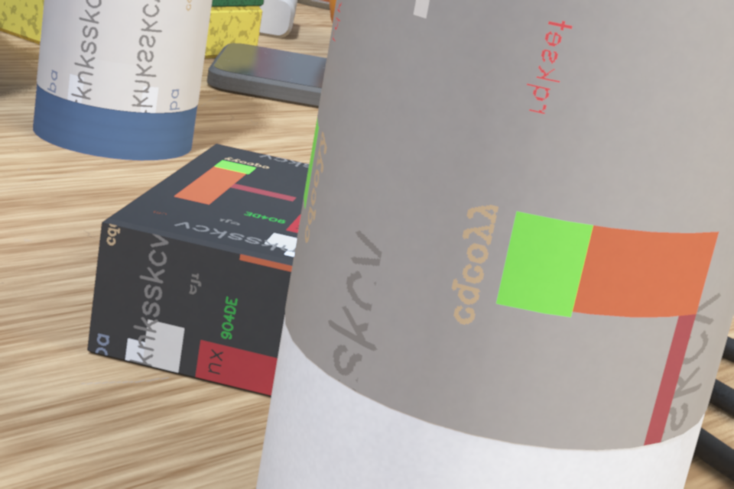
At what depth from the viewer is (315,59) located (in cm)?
54.1

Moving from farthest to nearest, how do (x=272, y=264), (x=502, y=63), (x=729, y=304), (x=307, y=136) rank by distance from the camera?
(x=307, y=136) → (x=272, y=264) → (x=729, y=304) → (x=502, y=63)

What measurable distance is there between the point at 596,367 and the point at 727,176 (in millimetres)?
27

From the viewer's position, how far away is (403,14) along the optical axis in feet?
0.47

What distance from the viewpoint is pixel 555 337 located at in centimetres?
14.6

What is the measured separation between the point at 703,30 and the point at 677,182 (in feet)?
0.06

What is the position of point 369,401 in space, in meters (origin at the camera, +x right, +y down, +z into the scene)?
(0.000, 0.019, 0.156)

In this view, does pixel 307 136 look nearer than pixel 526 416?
No

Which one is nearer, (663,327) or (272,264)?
(663,327)

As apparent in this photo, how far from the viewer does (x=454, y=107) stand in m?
0.14

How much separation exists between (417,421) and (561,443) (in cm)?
1.7

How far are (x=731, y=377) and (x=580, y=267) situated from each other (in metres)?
0.17

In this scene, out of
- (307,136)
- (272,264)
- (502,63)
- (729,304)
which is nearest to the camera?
(502,63)

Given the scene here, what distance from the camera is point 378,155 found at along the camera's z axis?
0.15 meters

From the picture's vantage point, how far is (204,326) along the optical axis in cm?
24.0

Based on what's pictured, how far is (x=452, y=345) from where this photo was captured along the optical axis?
14.8 centimetres

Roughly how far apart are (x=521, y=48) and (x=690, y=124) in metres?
0.02

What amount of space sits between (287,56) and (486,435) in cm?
40.2

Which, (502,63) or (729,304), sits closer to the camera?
(502,63)

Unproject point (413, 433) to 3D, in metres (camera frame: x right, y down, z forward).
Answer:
(0.006, 0.023, 0.153)

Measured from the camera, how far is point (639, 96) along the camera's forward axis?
0.14 meters

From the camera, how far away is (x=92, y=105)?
37.1 centimetres

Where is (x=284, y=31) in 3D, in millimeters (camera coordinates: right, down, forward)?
(-40, -105, 621)
